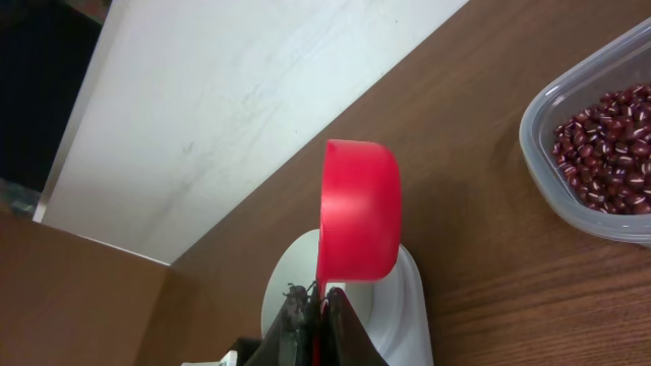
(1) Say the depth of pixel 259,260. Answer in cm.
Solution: 58.0 cm
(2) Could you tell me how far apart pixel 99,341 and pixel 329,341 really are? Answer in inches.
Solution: 40.2 in
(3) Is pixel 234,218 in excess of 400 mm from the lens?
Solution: Yep
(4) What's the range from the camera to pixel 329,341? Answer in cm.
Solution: 7.4 cm
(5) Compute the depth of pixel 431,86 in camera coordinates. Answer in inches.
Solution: 17.2 in
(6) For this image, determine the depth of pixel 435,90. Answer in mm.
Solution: 424 mm
